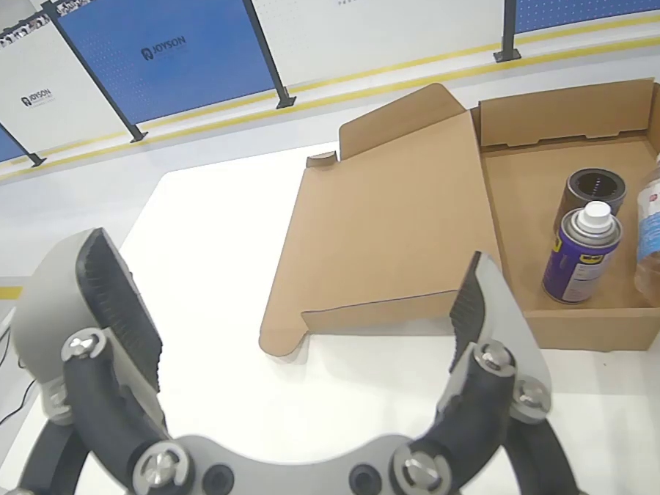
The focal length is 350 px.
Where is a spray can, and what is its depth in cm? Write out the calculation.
Pixel: (589, 233)
Edges: (556, 239), (606, 264)
Span in pixels = sqrt((606 - 556)^2 + (264 - 239)^2) = 56 px
Actual span ≈ 4.3 cm
Depth = focal length * actual span / span in pixels = 350 * 4.3 / 56 = 26.9 cm
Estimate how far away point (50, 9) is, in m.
2.549
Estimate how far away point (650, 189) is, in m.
0.325
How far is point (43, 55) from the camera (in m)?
2.858
